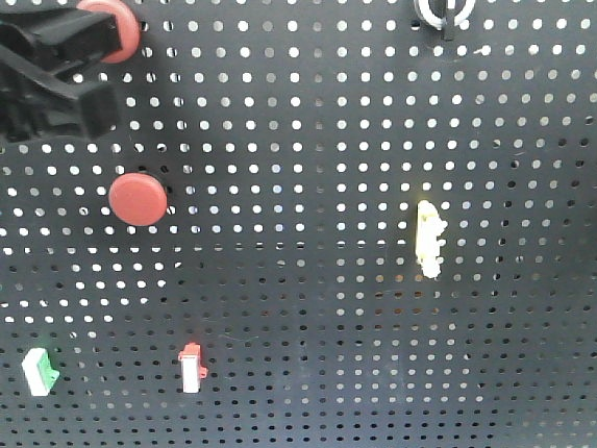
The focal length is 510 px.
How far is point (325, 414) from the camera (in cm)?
47.6
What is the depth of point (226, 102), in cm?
34.9
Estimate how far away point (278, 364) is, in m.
0.45
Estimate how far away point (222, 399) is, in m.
0.47
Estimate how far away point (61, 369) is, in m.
0.44
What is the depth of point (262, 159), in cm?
36.7
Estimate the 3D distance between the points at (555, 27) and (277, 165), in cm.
20.7
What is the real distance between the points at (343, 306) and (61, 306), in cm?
22.8
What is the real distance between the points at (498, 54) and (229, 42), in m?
0.18
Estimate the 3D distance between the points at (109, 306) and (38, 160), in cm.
12.6
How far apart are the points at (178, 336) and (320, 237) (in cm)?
15.0
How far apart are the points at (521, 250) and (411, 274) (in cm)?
9.0
